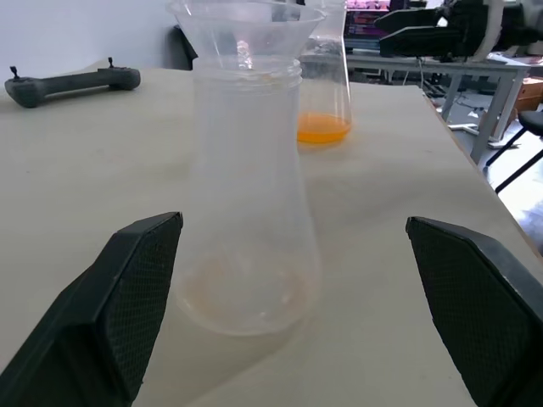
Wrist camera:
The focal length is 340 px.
[INFO] camera depth of pixel (131, 231): 7.7 cm.
[INFO] farthest of pixel (483, 47) and pixel (443, 311): Pixel (483, 47).
[INFO] viewer distance to pixel (480, 236): 7.4 cm.
[INFO] nearest to cam (pixel (133, 231)|pixel (456, 25)): Pixel (133, 231).
[INFO] distance pixel (443, 311) to pixel (480, 236): 2.1 cm.
[INFO] range to pixel (439, 293): 8.4 cm.
